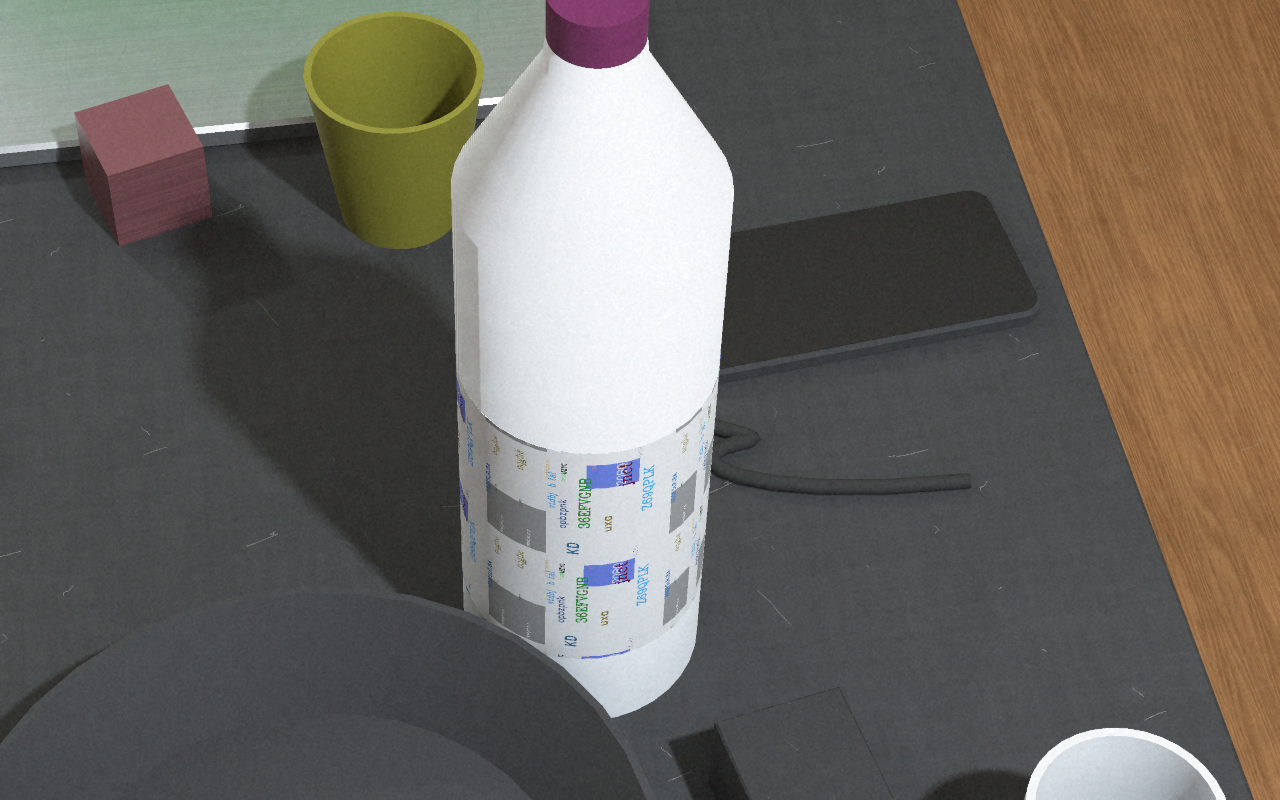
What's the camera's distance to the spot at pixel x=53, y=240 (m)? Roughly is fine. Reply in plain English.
Close to 1.11 meters.

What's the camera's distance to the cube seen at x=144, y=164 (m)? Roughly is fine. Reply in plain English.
Close to 1.08 meters.

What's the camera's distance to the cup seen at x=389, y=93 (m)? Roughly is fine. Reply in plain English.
Close to 1.12 meters.

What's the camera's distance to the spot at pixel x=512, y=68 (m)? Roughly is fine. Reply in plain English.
Close to 1.17 meters.

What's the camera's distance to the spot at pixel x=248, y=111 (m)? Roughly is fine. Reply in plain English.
Close to 1.15 meters.

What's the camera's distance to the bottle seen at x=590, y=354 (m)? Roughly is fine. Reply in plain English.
Close to 0.81 meters.

